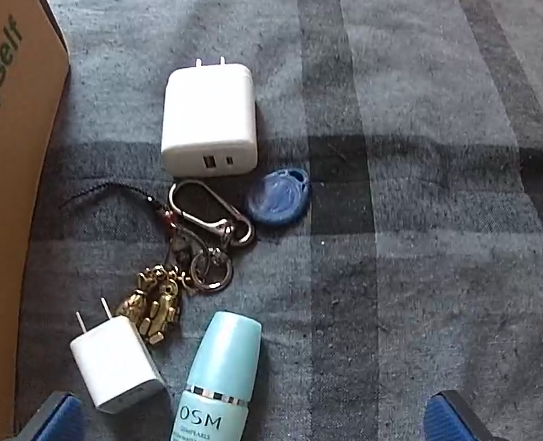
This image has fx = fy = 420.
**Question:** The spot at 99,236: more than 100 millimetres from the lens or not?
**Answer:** Yep.

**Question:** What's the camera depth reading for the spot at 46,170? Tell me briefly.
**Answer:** Looks like 191 millimetres.

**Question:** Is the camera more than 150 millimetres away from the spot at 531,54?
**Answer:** Yep.

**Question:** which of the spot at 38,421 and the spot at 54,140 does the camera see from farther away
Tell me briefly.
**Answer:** The spot at 54,140 is the farther one.

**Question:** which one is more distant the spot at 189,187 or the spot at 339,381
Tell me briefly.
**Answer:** The spot at 189,187 is the farther one.

